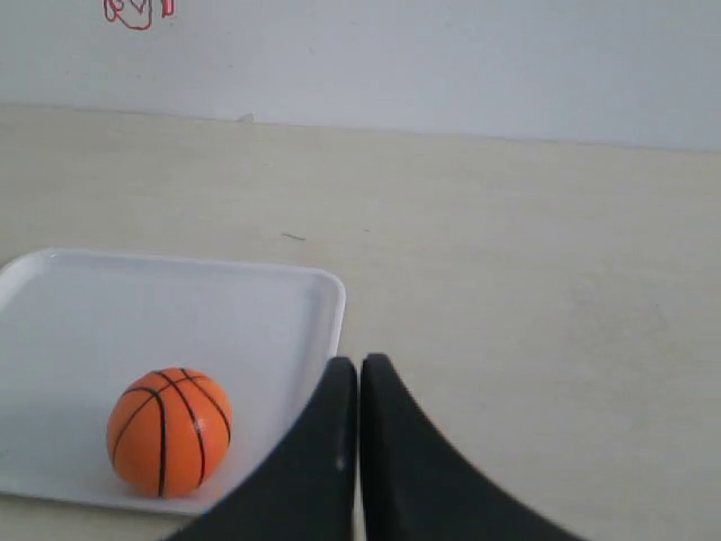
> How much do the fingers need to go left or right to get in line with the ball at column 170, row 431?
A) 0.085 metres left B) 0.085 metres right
A) 0.085 metres left
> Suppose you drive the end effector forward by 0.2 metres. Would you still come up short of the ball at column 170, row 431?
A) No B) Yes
A) No
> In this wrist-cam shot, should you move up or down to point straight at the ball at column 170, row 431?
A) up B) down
B) down
